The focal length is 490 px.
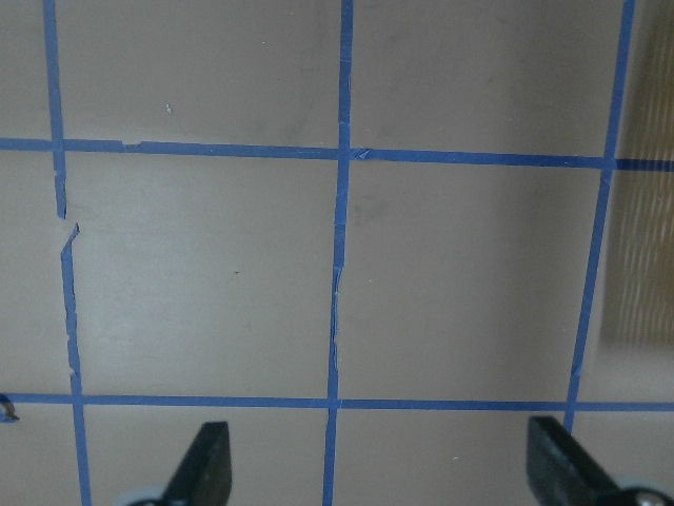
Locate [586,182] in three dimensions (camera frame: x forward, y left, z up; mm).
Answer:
(439, -223, 65)

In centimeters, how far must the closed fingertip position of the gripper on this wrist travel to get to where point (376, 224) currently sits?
29.4

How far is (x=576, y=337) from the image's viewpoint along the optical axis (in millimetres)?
473

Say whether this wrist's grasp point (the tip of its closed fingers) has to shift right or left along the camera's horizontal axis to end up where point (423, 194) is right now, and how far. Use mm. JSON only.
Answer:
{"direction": "right", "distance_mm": 64}

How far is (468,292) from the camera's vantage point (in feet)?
1.51

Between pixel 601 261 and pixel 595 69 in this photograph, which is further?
pixel 601 261

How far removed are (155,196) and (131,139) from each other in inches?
2.02

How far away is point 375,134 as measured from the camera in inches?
16.66

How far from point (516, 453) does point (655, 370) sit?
0.16 metres

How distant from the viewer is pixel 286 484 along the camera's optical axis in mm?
499

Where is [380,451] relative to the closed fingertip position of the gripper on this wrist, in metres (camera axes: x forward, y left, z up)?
(0.334, -0.031, -0.141)

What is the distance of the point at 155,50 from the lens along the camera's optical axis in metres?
0.40

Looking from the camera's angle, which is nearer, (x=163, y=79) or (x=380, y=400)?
(x=163, y=79)

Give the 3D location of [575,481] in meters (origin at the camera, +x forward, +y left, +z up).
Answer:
(0.115, -0.056, -0.053)

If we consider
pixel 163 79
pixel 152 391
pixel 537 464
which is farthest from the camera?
pixel 152 391

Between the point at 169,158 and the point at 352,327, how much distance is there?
22.3cm

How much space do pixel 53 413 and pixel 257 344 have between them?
210 mm

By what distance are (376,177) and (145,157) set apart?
0.657 ft

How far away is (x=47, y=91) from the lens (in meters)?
0.41

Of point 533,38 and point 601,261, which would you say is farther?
point 601,261

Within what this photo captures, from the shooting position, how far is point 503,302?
18.20 inches

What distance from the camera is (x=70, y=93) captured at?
1.335 ft

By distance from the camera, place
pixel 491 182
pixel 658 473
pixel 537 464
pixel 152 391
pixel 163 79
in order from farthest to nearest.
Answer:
pixel 658 473
pixel 152 391
pixel 491 182
pixel 163 79
pixel 537 464

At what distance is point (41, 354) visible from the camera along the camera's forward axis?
1.494ft

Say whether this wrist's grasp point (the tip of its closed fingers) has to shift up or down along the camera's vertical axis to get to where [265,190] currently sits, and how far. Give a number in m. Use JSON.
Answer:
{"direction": "up", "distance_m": 0.114}

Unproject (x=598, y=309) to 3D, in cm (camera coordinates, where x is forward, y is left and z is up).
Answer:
(46.7, -24.9, -5.2)

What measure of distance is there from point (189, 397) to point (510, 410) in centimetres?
31.7
